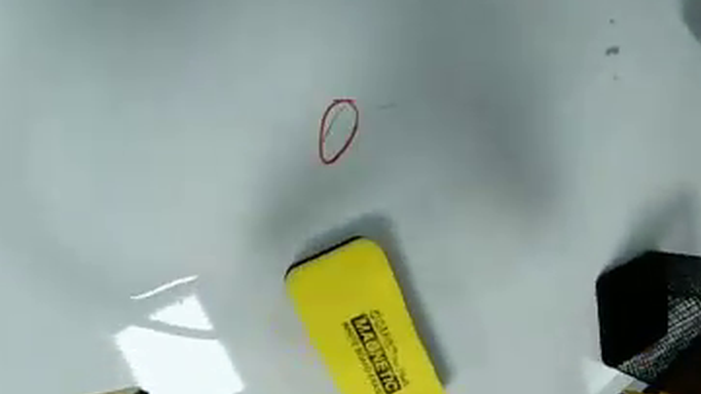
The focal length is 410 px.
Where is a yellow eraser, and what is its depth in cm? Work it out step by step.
Position in the image: (343, 291)
Endpoints: (325, 366), (413, 324)
Size in pixels = √((413 − 325)² + (366 − 324)²) = 98 px
True size ≈ 4.7 cm
Depth = focal length × true size / size in pixels = 410 × 4.7 / 98 = 19.7 cm
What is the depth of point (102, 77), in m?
0.183
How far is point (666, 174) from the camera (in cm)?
26.7
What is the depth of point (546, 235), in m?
0.241
